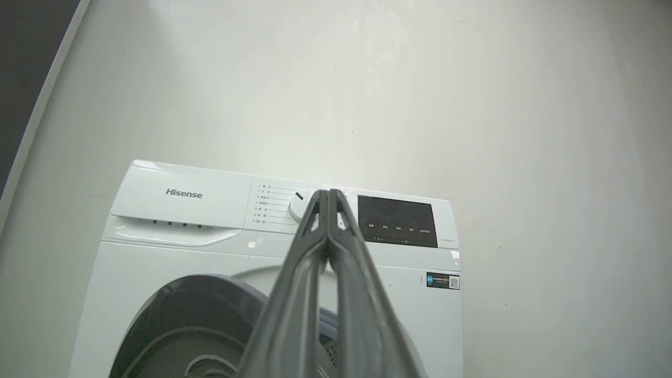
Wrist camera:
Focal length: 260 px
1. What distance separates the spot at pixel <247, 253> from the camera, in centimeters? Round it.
41 centimetres
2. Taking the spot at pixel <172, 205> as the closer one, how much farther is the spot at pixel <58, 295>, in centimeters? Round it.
32 centimetres
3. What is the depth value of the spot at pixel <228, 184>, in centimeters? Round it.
45 centimetres
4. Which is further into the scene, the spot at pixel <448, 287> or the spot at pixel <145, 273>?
the spot at pixel <448, 287>
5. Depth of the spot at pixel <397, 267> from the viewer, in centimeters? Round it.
44 centimetres
